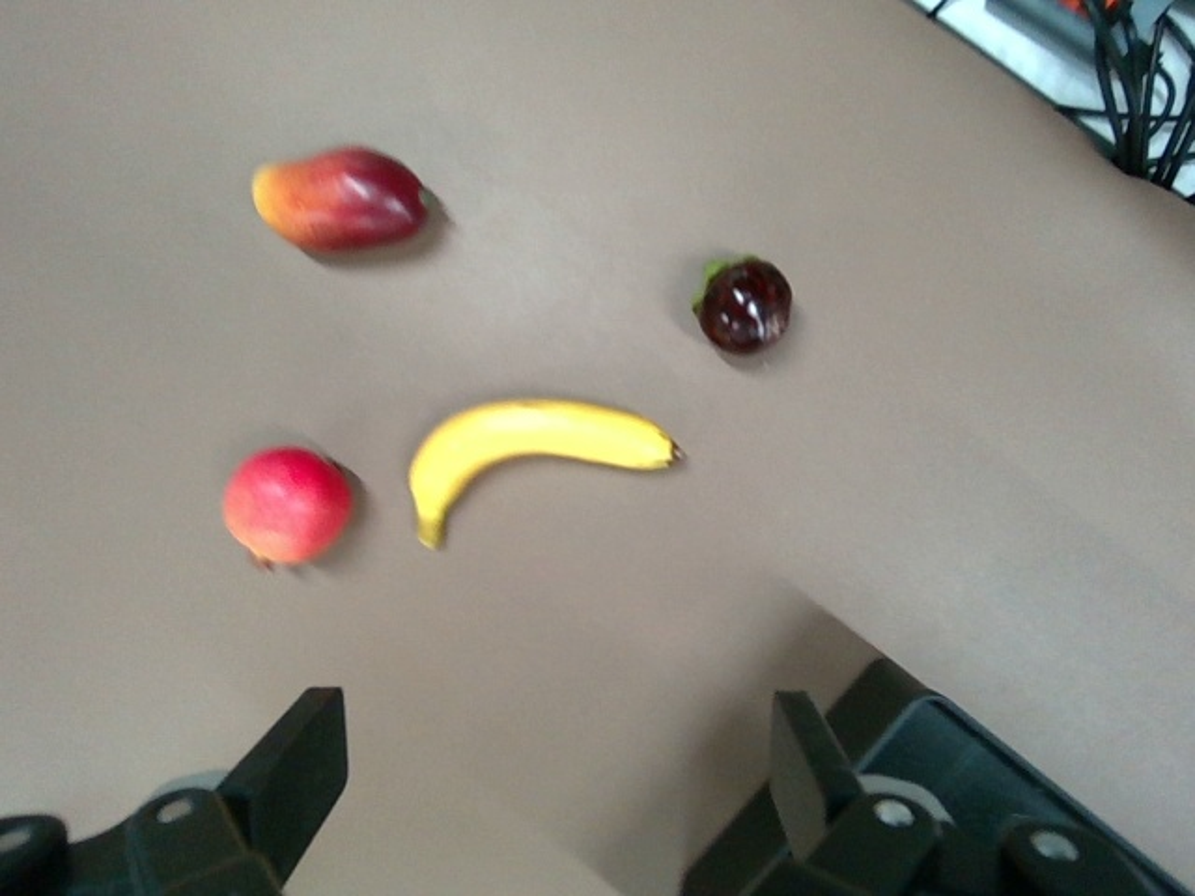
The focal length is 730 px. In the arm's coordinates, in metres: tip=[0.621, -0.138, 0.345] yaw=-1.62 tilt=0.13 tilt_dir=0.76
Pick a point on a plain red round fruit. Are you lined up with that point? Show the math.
Plain red round fruit: pixel (288, 504)
Spot straight below the gripper: (635, 543)
Gap right in the image ≈ -0.223 m
Gap up in the image ≈ 0.033 m
Image right, in the arm's axes = (cos(yaw), sin(yaw)) = (cos(-1.62), sin(-1.62)) = (-0.049, -0.999)
Image up, in the arm's axes = (-sin(yaw), cos(yaw)) = (0.999, -0.049)
Move = gap right * image right + gap up * image up = -0.223 * (-0.049, -0.999) + 0.033 * (0.999, -0.049) = (0.044, 0.221) m
New position = tip + move = (0.621, -0.138) + (0.044, 0.221) = (0.665, 0.083) m
Length of the move = sqrt(0.044^2 + 0.221^2) = 0.225 m
Lined up (within 0.02 m)? 0.225 >= 0.02, so no
